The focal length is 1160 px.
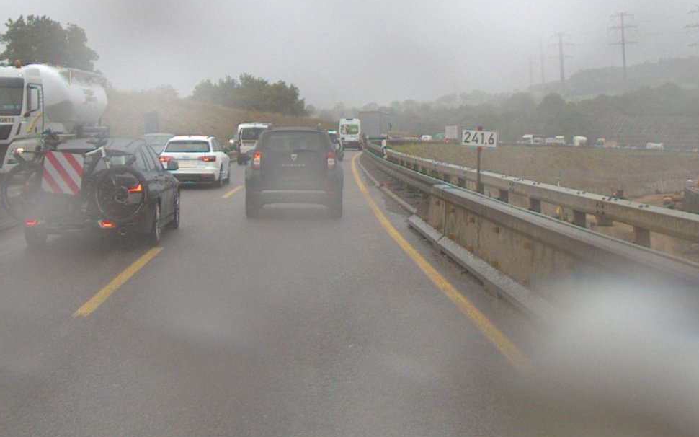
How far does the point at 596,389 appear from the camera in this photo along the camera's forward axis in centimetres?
722

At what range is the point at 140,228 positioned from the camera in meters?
14.5

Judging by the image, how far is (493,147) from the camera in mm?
16976

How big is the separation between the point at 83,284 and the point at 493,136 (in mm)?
6287

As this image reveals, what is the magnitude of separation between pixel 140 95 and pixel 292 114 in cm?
632

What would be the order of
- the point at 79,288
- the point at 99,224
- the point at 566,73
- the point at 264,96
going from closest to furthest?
the point at 79,288 < the point at 99,224 < the point at 566,73 < the point at 264,96

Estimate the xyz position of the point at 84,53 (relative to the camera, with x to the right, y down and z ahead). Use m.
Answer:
(-3.23, -1.91, 14.00)

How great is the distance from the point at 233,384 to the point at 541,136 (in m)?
10.3

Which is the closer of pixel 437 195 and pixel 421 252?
pixel 421 252

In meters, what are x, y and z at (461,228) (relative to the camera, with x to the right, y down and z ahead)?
(1.61, 0.13, 16.93)

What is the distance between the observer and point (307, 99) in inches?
662

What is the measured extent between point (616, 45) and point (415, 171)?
3.33m

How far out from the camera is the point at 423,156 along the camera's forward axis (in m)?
17.0

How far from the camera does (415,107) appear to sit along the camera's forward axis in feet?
55.5

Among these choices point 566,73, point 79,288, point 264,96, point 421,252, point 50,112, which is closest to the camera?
point 79,288

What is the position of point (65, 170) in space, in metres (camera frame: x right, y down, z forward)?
(-3.46, -0.55, 14.08)

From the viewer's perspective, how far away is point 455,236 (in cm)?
1464

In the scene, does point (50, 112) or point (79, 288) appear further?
point (50, 112)

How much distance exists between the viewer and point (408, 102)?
55.8ft

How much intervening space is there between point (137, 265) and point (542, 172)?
20.0 ft

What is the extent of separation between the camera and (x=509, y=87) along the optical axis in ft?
55.3

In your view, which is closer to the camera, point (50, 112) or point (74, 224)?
point (74, 224)

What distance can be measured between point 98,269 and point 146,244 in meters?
0.65
